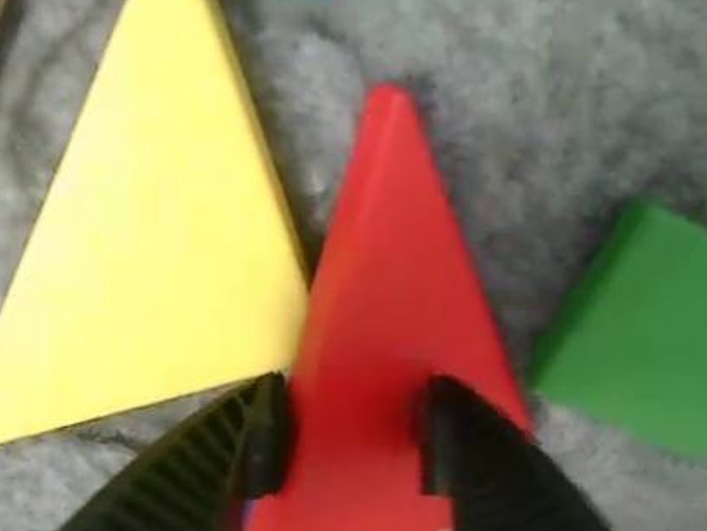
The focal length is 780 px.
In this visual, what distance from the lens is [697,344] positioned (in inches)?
4.78

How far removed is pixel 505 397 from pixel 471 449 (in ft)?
0.09

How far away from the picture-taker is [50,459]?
145mm

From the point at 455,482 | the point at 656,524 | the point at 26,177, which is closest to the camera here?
the point at 455,482

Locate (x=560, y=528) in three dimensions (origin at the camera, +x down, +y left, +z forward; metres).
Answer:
(0.030, -0.024, 0.091)

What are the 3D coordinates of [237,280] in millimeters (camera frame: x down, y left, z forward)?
(2, 18, 120)

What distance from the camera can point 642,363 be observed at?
0.12 meters

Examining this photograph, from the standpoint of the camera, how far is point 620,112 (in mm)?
113

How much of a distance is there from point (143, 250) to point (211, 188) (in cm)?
1.5

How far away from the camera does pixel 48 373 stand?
0.13 meters

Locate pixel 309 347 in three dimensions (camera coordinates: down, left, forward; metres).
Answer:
(0.012, 0.006, 0.114)

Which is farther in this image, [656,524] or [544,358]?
[656,524]

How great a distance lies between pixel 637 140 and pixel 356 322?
1.94 inches

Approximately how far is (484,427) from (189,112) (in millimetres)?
60

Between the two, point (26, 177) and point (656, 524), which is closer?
point (26, 177)

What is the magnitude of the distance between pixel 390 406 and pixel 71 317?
5.3 centimetres

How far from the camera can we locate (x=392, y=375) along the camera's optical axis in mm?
117

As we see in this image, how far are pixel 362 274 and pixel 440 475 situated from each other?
1.15 inches

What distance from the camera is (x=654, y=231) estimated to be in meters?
0.11

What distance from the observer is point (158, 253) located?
11.9 cm

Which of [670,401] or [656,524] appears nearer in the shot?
[670,401]

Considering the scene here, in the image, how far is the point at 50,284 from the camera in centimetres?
12.2

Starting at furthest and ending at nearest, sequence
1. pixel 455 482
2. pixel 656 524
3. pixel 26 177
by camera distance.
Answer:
pixel 656 524 → pixel 26 177 → pixel 455 482
